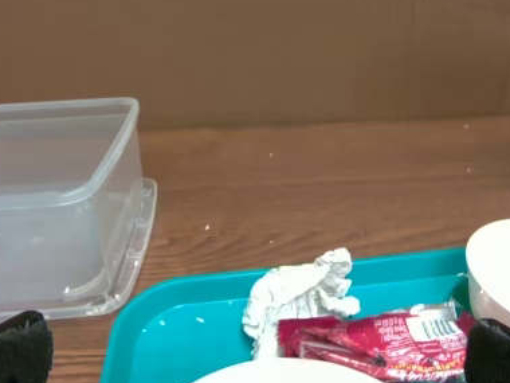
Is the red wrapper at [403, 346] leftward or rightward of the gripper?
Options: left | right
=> right
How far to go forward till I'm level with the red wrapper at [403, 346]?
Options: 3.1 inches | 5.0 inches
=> 5.0 inches
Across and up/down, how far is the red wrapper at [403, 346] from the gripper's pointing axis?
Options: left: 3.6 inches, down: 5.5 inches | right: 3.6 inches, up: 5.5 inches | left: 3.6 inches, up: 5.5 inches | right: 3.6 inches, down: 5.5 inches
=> right: 3.6 inches, down: 5.5 inches
